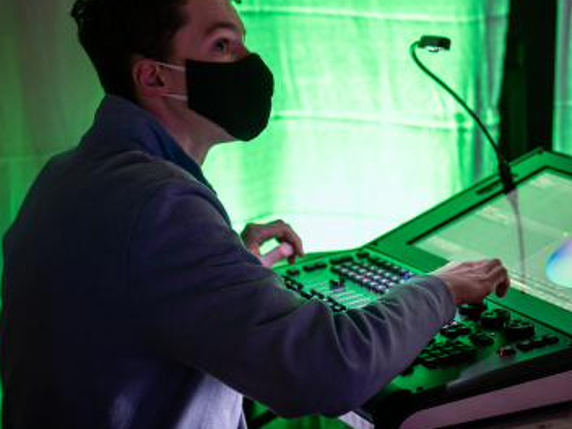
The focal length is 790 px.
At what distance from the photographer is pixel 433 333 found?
3.29ft

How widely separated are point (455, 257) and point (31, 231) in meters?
0.72

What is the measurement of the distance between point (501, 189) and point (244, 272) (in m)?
0.77

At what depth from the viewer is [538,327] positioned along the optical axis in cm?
111

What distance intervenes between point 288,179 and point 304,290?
0.66 meters

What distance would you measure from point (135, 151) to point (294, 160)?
3.06 feet

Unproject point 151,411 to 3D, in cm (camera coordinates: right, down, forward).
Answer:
(-17, 25, 100)

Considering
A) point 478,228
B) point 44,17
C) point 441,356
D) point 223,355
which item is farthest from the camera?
point 44,17

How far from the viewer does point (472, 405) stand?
0.97 metres

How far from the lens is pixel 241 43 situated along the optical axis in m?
1.28

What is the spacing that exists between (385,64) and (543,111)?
0.40m

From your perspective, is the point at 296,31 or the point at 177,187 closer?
the point at 177,187

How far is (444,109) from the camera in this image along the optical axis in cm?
193

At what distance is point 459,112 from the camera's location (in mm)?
1923

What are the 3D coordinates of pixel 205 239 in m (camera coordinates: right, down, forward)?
(-0.09, 0.03, 0.92)

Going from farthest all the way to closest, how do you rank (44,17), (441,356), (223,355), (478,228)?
(44,17) → (478,228) → (441,356) → (223,355)

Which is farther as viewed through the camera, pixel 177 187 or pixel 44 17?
pixel 44 17

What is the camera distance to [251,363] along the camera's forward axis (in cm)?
88

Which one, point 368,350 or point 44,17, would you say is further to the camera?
point 44,17

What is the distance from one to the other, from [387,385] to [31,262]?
0.48m

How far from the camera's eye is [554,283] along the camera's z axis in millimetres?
1208

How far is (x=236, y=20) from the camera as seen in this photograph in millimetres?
1271

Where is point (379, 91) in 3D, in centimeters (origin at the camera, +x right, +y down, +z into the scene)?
(23, -30, 193)
